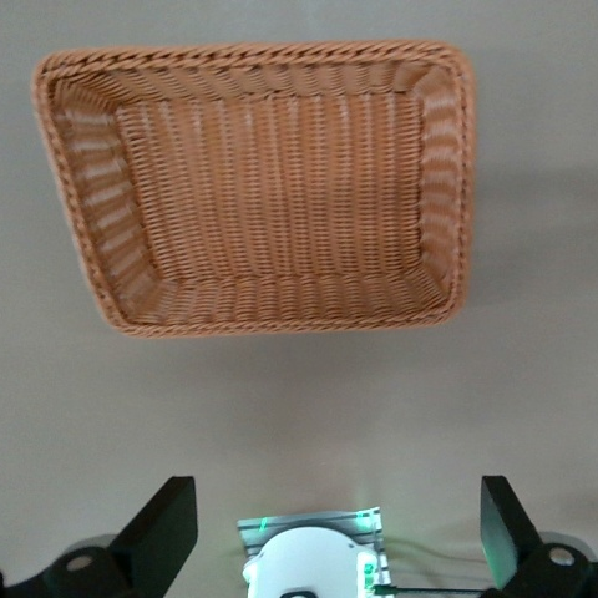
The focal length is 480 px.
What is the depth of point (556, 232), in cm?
49.5
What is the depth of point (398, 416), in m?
0.584
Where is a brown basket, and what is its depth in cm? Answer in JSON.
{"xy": [254, 187], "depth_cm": 45.8}
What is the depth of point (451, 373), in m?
0.561
